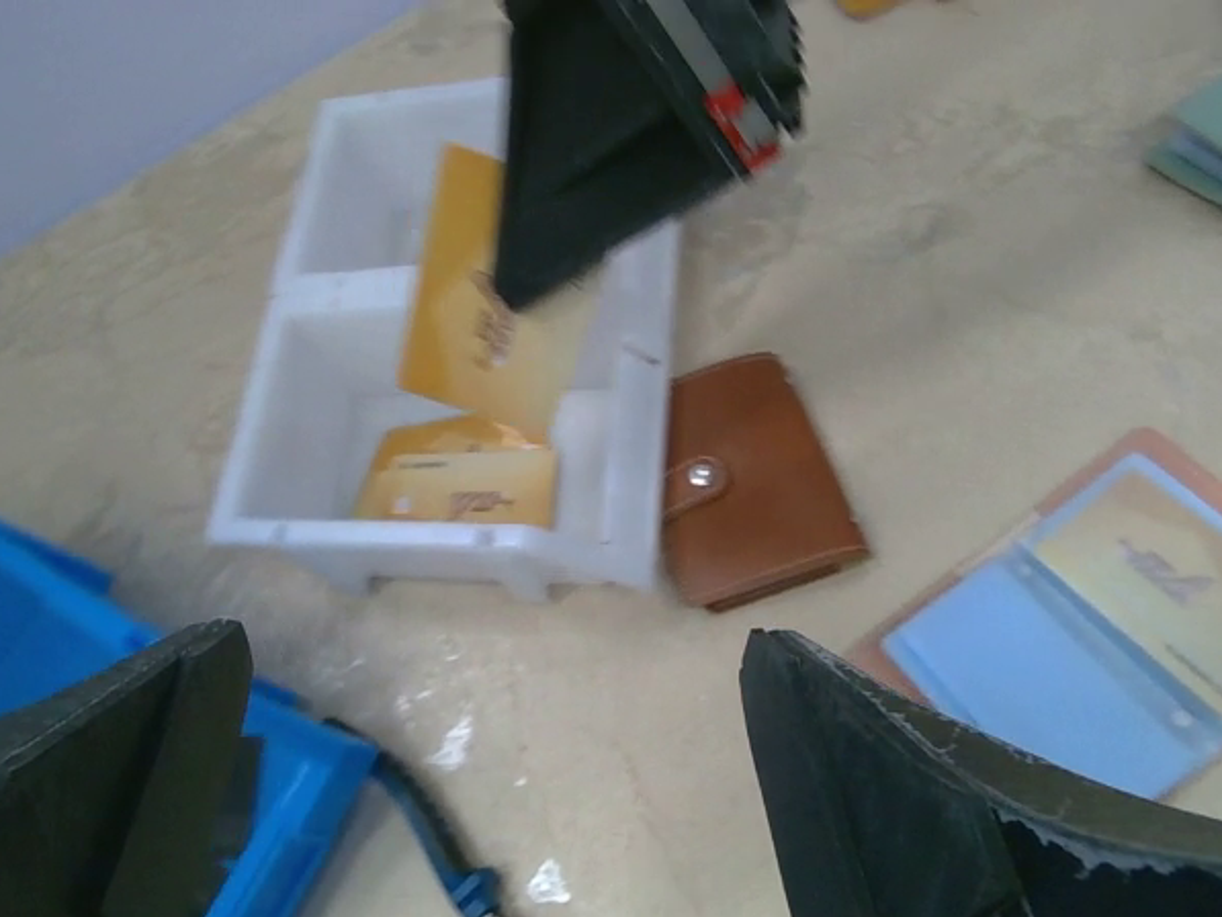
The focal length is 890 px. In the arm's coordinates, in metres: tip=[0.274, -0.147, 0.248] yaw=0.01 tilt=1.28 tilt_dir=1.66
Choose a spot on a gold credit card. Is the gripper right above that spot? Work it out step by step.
Gold credit card: pixel (1216, 613)
Spot straight below the gripper: (673, 794)
Offset right in the image ≈ 0.206 m
Offset up in the image ≈ 0.056 m
Image right, in the arm's axes = (cos(yaw), sin(yaw)) = (cos(0.01), sin(0.01)) = (1.000, 0.010)
Image up, in the arm's axes = (-sin(yaw), cos(yaw)) = (-0.010, 1.000)
Move = offset right × image right + offset up × image up = 0.206 × (1.000, 0.010) + 0.056 × (-0.010, 1.000) = (0.205, 0.058) m
Target = tip + move = (0.274, -0.147) + (0.205, 0.058) = (0.479, -0.089) m
Distance to move = √(0.205² + 0.058²) = 0.213 m
Lined up (within 0.02 m)? 0.213 ≥ 0.02, so no
